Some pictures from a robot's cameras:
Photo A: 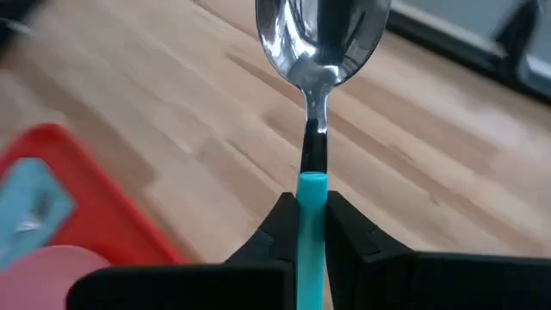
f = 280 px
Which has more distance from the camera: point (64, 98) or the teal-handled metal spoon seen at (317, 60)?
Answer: Point (64, 98)
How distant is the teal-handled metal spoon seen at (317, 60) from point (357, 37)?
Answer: 1.6 cm
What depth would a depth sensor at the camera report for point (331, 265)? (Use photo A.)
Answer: 8.0 cm
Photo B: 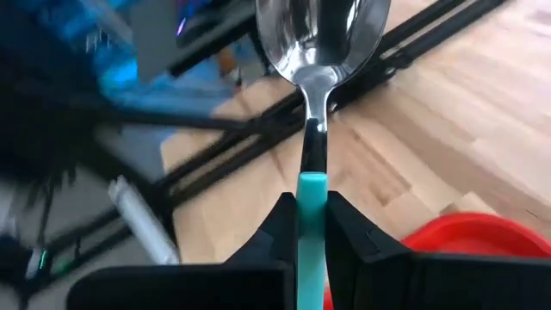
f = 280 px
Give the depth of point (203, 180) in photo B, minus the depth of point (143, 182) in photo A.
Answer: 8.3 cm
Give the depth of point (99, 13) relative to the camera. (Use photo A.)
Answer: 48.1 cm
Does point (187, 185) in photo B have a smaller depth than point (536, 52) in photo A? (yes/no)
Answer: No
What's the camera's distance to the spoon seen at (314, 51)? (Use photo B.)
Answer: 11.3 cm
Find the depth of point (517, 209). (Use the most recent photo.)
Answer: 28.1 cm
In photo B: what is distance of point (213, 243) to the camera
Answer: 38.7 cm
